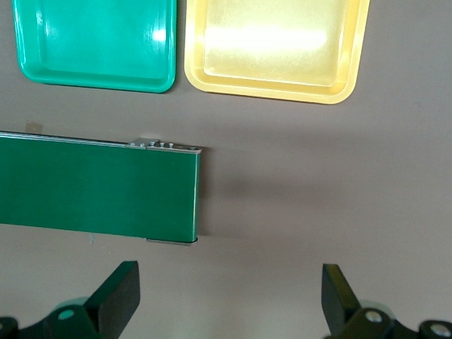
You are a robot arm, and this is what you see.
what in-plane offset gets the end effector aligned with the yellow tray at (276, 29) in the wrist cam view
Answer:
5.0 centimeters right / 22.2 centimeters up
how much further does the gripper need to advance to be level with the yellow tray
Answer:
About 35.2 centimeters
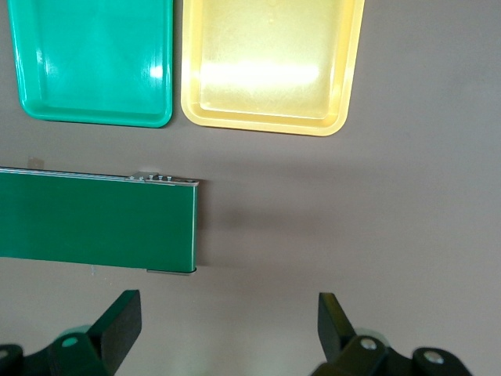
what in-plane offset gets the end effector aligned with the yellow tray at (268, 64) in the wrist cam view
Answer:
4.1 centimeters right / 22.2 centimeters up
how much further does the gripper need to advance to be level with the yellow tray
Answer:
About 35.4 centimeters
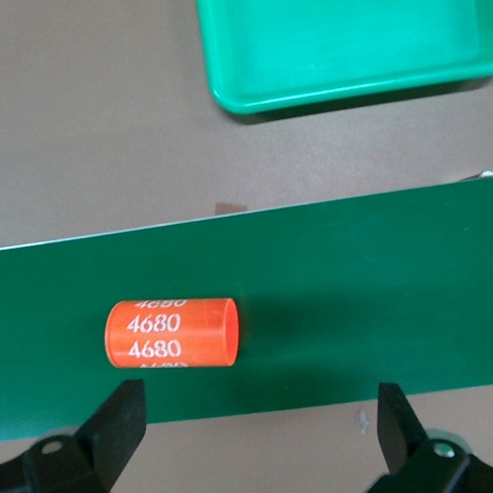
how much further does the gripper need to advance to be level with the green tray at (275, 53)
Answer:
About 20.9 centimeters
